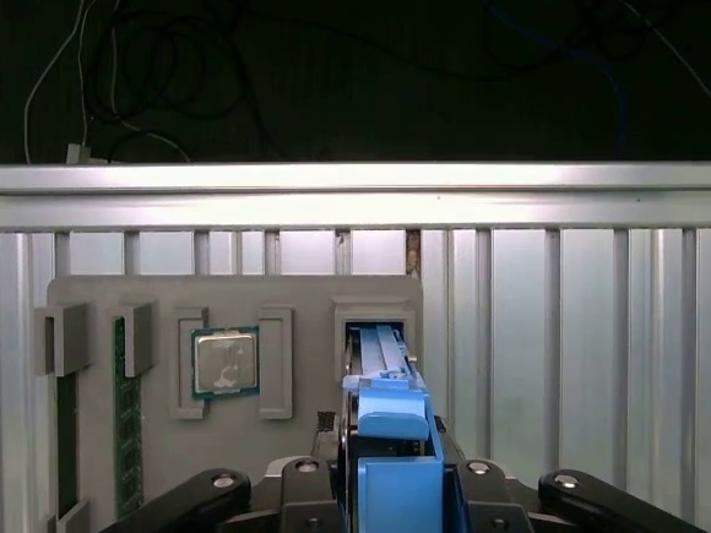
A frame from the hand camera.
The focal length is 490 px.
- Give me the width of the square processor chip, please. A rough figure will do. Say it as you would aloud.
- Three centimetres.
- What's the range from the camera to the grey tray? A rough figure will do. Say it as you would aloud.
- Twenty-seven centimetres.
- Quick check: how far is the grey tray at (298, 295) from the square processor chip at (224, 362)? A rough figure will do. Say it as you would aloud.
- Five centimetres.
